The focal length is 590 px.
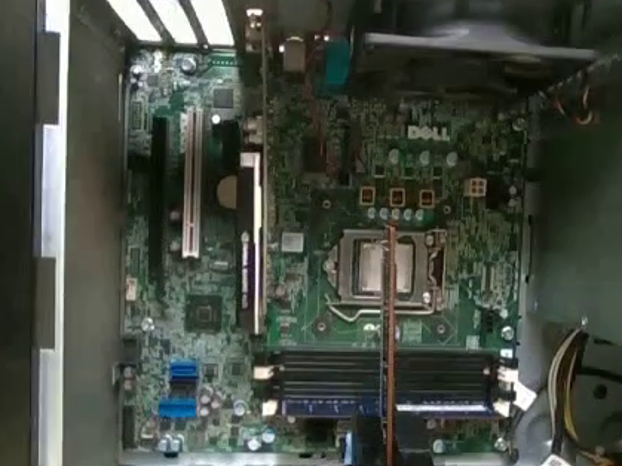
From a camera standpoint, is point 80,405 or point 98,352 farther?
point 98,352

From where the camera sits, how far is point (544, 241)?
358mm

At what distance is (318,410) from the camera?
34.6 cm

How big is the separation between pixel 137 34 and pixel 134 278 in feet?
0.46

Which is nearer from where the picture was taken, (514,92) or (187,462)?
(514,92)

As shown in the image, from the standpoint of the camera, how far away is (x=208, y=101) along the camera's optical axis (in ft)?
1.17

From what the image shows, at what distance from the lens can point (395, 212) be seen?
35.6 cm

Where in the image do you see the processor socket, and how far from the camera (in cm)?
[367,266], 35.8 cm

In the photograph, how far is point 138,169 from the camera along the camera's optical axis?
355 mm

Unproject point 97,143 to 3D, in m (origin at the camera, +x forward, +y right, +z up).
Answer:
(0.309, -0.110, 0.046)

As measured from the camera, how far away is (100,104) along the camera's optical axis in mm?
310

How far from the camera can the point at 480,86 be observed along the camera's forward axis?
11.14 inches

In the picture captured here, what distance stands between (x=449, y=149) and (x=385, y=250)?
2.95 inches

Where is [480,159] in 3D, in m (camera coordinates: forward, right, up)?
(0.365, 0.106, 0.046)

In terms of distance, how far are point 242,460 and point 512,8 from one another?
0.973 feet

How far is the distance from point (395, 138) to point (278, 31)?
9.7 cm

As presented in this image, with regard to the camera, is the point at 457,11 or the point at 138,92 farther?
the point at 138,92

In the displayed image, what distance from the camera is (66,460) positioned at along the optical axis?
0.21 meters
